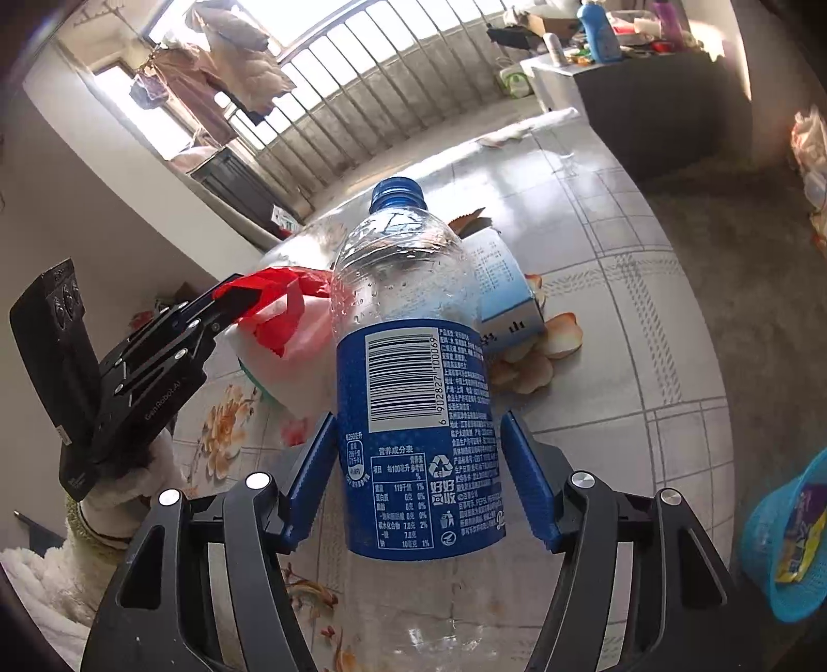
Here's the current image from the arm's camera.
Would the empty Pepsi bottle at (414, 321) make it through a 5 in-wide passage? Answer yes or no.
yes
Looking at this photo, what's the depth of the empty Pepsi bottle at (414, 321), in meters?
0.10
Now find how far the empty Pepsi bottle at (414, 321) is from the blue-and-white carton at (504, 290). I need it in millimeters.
68
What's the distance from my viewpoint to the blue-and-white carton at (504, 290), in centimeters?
15
